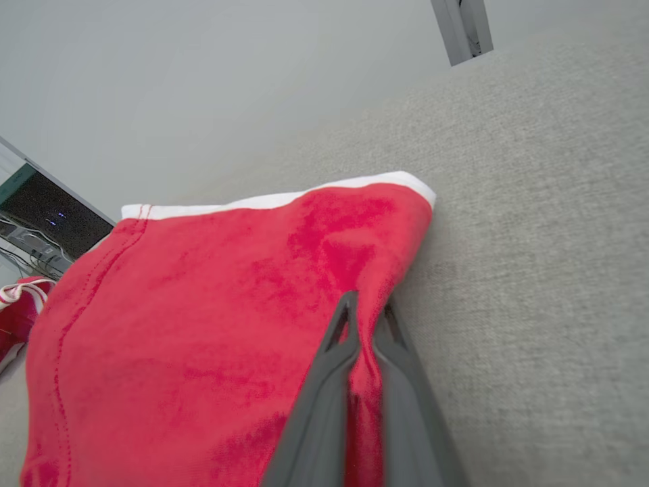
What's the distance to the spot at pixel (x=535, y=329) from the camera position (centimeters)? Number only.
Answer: 9.5
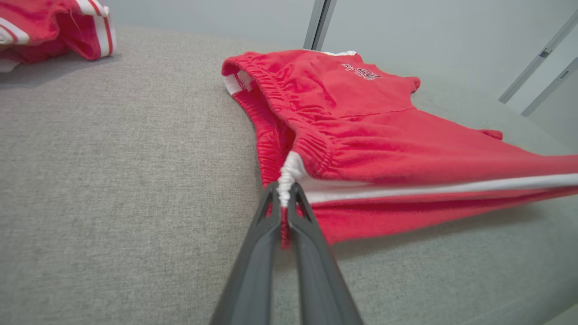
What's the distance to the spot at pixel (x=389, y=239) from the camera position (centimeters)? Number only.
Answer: 16.1
